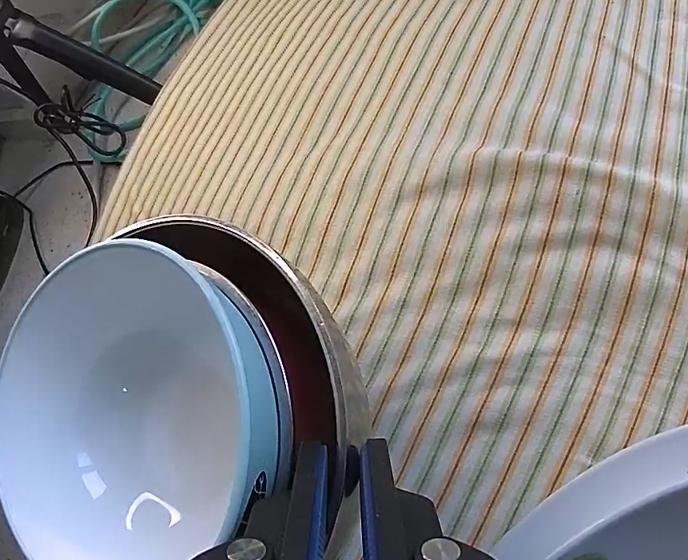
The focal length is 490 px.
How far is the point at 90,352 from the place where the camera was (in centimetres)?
15.8

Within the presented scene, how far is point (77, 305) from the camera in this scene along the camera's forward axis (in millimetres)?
153

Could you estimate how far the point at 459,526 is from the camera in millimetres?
160

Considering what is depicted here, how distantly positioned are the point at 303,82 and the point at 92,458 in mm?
214

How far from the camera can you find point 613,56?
0.645 ft

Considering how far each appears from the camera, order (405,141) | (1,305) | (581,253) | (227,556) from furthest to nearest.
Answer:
(1,305) > (405,141) > (581,253) > (227,556)

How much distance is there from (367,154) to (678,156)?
0.14 m

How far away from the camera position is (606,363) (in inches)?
6.27

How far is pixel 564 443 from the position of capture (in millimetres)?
156

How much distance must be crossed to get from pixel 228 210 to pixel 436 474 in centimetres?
16.2

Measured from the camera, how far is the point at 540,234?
0.18m

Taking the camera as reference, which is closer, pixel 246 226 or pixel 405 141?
pixel 405 141

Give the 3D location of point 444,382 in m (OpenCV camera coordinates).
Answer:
(0.038, 0.038, 0.181)

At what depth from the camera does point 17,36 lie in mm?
266

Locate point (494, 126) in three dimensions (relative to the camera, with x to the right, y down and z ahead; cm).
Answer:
(6.6, -6.9, 20.5)

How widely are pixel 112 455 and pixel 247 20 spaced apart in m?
0.29

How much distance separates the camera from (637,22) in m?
0.20

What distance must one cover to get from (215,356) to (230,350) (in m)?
0.04

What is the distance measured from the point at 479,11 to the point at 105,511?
29.0 cm

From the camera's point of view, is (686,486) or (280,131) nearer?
(686,486)

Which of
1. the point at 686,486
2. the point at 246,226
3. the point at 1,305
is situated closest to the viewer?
the point at 686,486

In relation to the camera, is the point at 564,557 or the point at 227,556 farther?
the point at 564,557

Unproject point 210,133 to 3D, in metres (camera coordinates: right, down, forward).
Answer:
(-0.078, -0.087, 0.275)
